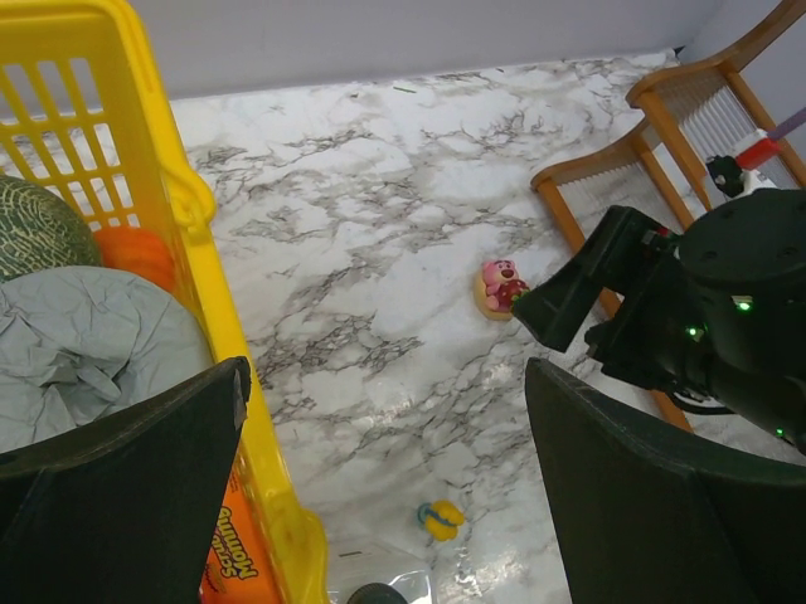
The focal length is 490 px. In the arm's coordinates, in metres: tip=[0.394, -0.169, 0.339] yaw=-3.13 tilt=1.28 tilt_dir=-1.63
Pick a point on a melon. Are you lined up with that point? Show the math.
Melon: pixel (43, 235)
Going straight down, the gripper lands at: (313, 466)
Gap right in the image: about -0.178 m
Gap up in the image: about 0.113 m
Image right, in the arm's axes = (cos(yaw), sin(yaw)) = (cos(-3.13), sin(-3.13)) = (-1.000, -0.012)
Image up, in the arm's axes = (-sin(yaw), cos(yaw)) = (0.012, -1.000)
Move = gap right * image right + gap up * image up = -0.178 * (-1.000, -0.012) + 0.113 * (0.012, -1.000) = (0.179, -0.111) m
Target = tip + move = (0.394, -0.169) + (0.179, -0.111) = (0.573, -0.280) m
Length of the move = sqrt(0.179^2 + (-0.111)^2) = 0.211 m
Lined up (within 0.02 m)? 0.211 >= 0.02, so no
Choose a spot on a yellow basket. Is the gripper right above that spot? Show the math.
Yellow basket: pixel (82, 50)
Going straight down, the gripper lands at: (313, 466)
Gap right in the image: about -0.158 m
Gap up in the image: about 0.202 m
Image right, in the arm's axes = (cos(yaw), sin(yaw)) = (cos(-3.13), sin(-3.13)) = (-1.000, -0.012)
Image up, in the arm's axes = (-sin(yaw), cos(yaw)) = (0.012, -1.000)
Move = gap right * image right + gap up * image up = -0.158 * (-1.000, -0.012) + 0.202 * (0.012, -1.000) = (0.160, -0.200) m
Target = tip + move = (0.394, -0.169) + (0.160, -0.200) = (0.554, -0.369) m
Length of the move = sqrt(0.160^2 + (-0.200)^2) = 0.256 m
Lined up (within 0.02 m)? 0.256 >= 0.02, so no
